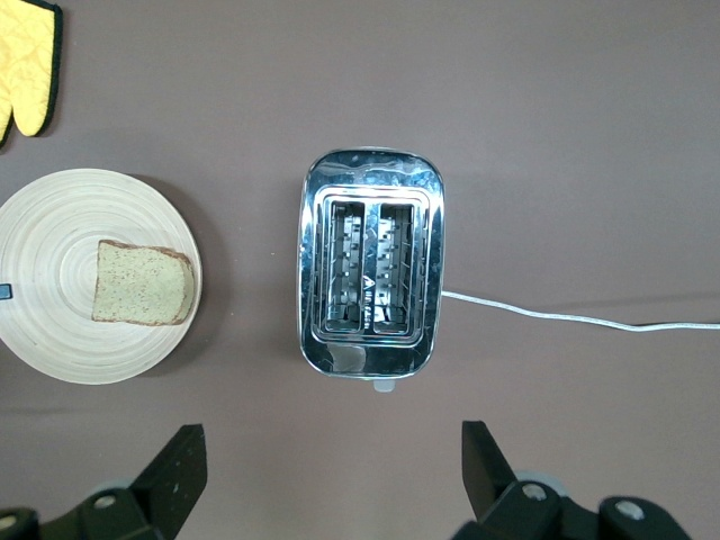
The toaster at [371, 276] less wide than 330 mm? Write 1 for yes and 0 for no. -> 1
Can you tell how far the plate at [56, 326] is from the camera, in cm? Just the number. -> 64.7
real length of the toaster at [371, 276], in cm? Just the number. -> 24.7
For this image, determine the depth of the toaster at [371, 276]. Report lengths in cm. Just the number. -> 46.5
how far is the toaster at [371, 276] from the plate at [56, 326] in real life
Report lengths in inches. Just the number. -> 20.0
